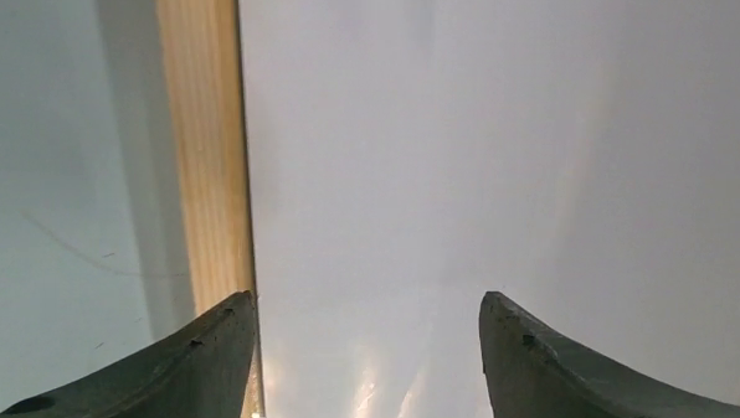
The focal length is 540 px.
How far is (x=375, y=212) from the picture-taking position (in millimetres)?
202

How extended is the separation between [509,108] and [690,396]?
137 millimetres

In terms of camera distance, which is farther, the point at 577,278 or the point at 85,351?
the point at 577,278

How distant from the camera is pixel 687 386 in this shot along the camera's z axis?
0.306 m

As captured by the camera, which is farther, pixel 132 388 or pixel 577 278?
pixel 577 278

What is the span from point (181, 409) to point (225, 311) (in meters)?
0.035

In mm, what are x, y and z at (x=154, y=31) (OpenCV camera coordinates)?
(-62, -51, 156)

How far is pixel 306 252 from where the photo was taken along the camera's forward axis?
0.200 m

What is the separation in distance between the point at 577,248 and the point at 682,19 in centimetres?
9.8

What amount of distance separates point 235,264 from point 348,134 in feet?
0.197

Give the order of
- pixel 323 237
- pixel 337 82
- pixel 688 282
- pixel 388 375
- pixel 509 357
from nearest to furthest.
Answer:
pixel 509 357 → pixel 337 82 → pixel 323 237 → pixel 388 375 → pixel 688 282

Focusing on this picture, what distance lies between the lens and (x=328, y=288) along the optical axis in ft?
0.686

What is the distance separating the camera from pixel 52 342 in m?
0.188

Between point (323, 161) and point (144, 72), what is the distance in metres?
0.062

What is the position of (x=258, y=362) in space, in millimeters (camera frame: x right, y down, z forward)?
(-45, 63, 214)

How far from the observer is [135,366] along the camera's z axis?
9.2cm

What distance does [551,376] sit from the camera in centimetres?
9.1

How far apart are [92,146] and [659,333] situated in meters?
0.277

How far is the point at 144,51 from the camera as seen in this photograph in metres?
0.158

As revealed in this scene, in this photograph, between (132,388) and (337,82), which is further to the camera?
(337,82)

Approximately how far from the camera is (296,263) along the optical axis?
0.200 metres

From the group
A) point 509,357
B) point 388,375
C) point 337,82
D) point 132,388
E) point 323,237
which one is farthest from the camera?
point 388,375

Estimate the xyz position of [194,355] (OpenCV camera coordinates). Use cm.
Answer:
(-3.3, 2.8, 9.9)
